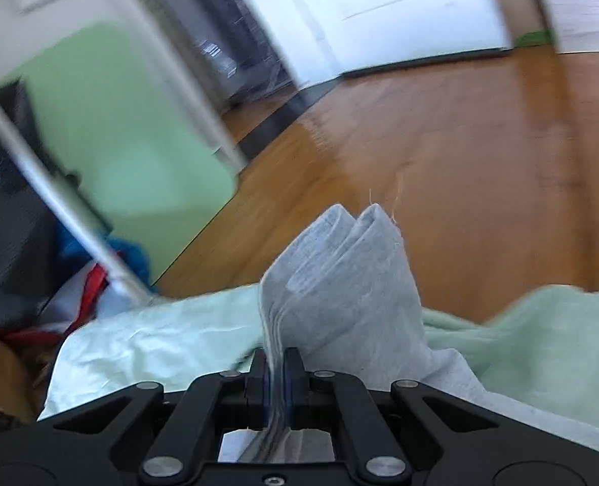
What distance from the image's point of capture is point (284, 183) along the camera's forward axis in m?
0.84

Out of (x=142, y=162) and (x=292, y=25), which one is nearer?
(x=142, y=162)

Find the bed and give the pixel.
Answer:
(557, 352)

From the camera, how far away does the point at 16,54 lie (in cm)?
57.2

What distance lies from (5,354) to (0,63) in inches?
24.20

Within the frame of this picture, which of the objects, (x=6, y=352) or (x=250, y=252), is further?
(x=250, y=252)

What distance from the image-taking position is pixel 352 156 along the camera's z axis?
0.79 meters

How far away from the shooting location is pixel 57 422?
6.0cm

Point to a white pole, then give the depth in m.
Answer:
(34, 167), 0.448 m

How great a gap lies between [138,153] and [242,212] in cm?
26.4

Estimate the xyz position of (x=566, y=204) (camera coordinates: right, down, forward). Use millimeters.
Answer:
(340, -56, 389)

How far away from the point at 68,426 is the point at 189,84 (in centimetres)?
97.6

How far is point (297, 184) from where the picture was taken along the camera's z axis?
2.633 ft

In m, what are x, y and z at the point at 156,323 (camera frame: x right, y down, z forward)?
(-0.159, 0.089, 0.391)

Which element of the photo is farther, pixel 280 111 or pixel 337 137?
pixel 280 111

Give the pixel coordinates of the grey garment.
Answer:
(345, 286)

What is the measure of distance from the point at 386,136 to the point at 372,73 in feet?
2.20

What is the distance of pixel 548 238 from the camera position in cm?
36.7

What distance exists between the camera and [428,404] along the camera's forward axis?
80 mm

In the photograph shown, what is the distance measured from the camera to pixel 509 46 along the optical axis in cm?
91.0
